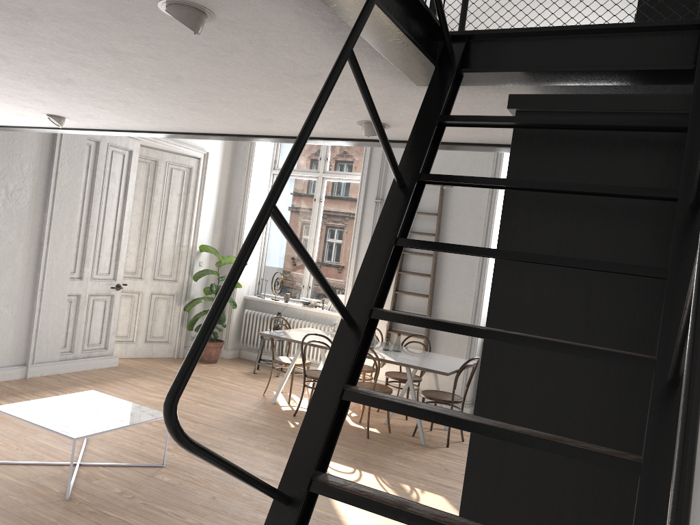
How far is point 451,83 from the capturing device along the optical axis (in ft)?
6.77

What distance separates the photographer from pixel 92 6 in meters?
2.01

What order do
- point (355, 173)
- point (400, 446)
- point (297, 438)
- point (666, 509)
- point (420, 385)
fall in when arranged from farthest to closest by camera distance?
1. point (355, 173)
2. point (420, 385)
3. point (400, 446)
4. point (297, 438)
5. point (666, 509)

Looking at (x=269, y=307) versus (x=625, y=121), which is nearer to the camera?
(x=625, y=121)

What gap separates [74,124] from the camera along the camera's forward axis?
4576mm

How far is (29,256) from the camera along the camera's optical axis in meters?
6.33

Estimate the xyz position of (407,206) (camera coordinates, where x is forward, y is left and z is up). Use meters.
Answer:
(1.86, -0.17, 0.19)

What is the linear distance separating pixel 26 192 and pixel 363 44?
17.6 feet

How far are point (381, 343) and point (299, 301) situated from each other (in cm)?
225

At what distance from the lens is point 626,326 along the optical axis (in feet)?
6.14

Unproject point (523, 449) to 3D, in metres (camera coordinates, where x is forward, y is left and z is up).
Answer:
(1.99, -0.57, -0.60)

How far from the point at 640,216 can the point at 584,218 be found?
0.54 ft

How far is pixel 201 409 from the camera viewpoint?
243 inches

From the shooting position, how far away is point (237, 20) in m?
1.96

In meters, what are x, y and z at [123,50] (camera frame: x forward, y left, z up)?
(2.48, 0.93, 0.89)

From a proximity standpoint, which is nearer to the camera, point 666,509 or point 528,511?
point 666,509

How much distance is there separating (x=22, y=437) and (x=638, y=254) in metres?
4.71

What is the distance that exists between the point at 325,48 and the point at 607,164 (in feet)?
3.35

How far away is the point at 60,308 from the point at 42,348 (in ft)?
1.53

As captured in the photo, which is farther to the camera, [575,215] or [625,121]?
[575,215]

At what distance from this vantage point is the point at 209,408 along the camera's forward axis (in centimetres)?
625

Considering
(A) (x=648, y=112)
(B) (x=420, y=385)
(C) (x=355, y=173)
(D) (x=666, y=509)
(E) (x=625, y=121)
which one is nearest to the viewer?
(D) (x=666, y=509)

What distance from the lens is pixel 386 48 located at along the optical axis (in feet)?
6.53
